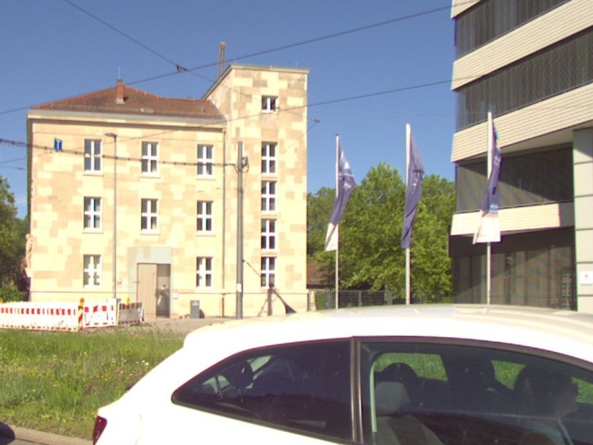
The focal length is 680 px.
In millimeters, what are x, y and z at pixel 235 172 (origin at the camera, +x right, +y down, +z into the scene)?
(-3855, -3059, 42905)

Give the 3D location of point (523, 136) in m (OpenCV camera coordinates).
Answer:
(9.77, -3.60, 33.86)

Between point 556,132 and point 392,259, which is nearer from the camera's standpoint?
point 556,132

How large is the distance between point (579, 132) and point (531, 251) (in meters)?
7.02

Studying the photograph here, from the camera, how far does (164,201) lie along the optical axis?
42505 millimetres

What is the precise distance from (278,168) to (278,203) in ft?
6.95

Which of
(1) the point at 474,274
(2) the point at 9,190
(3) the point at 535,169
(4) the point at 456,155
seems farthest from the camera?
(2) the point at 9,190

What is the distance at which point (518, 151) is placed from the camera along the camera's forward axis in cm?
3607

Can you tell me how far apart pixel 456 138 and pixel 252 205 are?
12.2m

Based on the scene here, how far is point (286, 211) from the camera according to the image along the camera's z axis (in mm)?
43989

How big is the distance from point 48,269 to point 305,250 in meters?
16.1

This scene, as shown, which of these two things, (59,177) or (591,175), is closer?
(591,175)

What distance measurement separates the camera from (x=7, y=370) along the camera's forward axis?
10.1 metres

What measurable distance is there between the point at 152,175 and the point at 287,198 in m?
8.62

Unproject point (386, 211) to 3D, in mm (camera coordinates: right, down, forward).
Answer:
(8443, -883, 71037)

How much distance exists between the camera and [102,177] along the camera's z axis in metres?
41.1

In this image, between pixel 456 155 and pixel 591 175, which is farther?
pixel 456 155

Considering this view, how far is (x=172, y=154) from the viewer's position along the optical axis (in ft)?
141

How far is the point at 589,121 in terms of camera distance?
30985mm

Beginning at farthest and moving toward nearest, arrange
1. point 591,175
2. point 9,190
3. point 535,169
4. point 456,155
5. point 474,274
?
point 9,190 → point 474,274 → point 456,155 → point 535,169 → point 591,175

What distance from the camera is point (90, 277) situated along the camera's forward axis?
40363 millimetres

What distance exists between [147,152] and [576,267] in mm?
24095

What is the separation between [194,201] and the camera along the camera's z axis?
43.3 m
